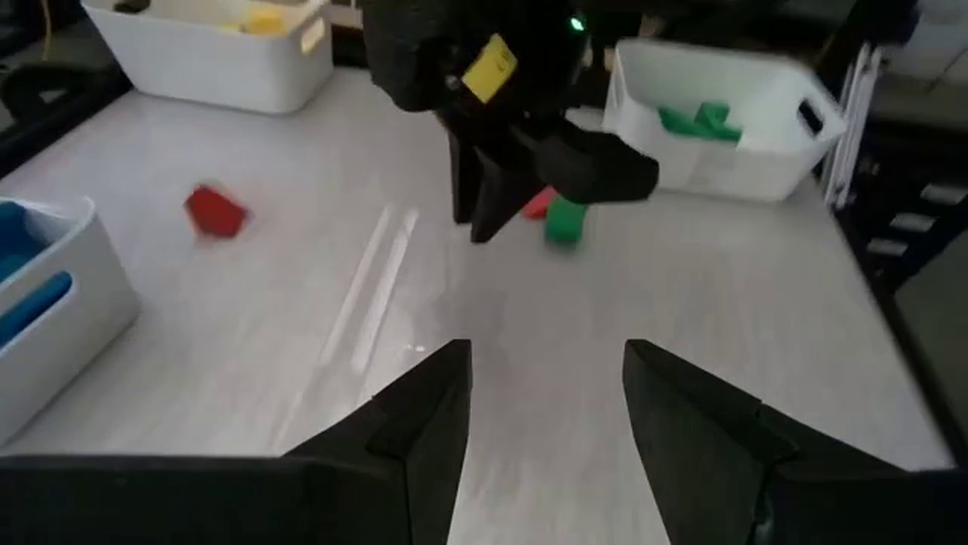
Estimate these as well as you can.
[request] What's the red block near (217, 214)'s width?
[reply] 1.4 in
